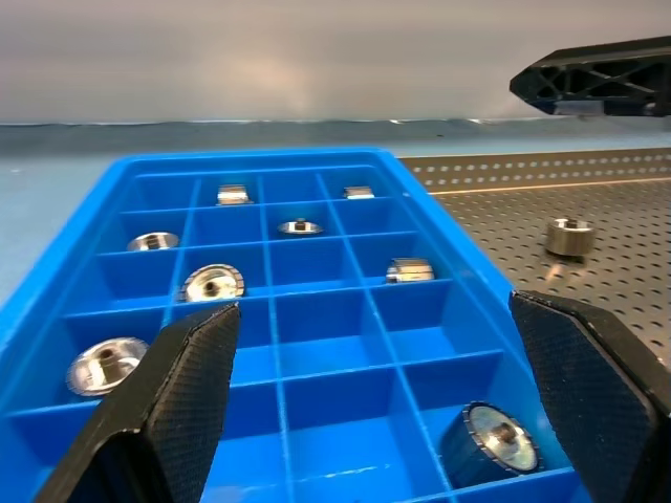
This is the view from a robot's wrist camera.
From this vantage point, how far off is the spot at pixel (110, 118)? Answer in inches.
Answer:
22.8
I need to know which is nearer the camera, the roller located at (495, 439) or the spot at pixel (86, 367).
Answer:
roller located at (495, 439)
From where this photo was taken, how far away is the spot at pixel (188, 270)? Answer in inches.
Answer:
10.0
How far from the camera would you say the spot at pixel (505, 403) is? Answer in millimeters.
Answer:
183
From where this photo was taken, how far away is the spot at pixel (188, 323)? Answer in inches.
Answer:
3.2
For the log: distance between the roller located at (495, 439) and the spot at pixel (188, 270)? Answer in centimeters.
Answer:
18.9
